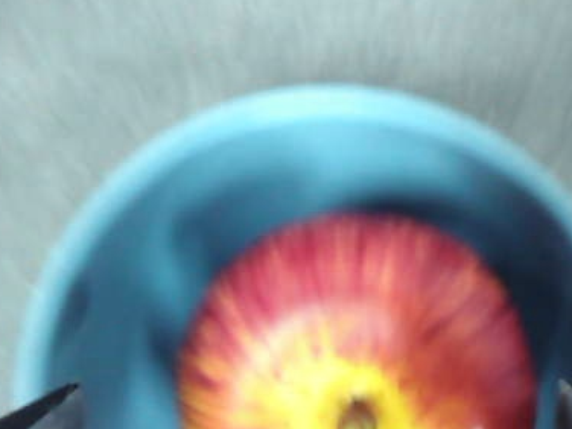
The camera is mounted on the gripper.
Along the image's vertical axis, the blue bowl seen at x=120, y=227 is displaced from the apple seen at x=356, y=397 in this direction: up.
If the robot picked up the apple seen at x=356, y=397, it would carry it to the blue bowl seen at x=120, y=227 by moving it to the left in the frame.
